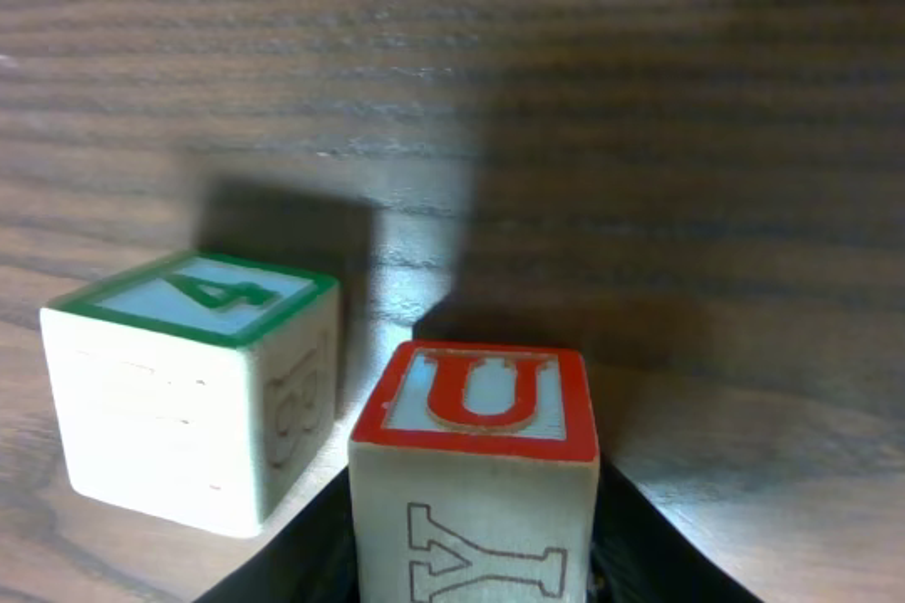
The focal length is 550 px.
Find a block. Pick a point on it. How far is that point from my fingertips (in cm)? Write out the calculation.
Where the fingertips would meet: at (471, 498), depth ~ 9.5 cm
Block: at (193, 342), depth ~ 7.1 cm
Forward = object depth - fingertip depth = 7.1 - 9.5 = -2.4 cm
Right of the fingertips ~ -3.7 cm
Down from the fingertips ~ -2.9 cm
Distance = sqrt(forward**2 + right**2 + down**2) = sqrt((-2.4)**2 + (-3.7)**2 + (-2.9)**2) = 5.3 cm
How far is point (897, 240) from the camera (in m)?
0.073
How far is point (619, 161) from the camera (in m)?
0.077
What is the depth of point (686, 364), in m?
0.085
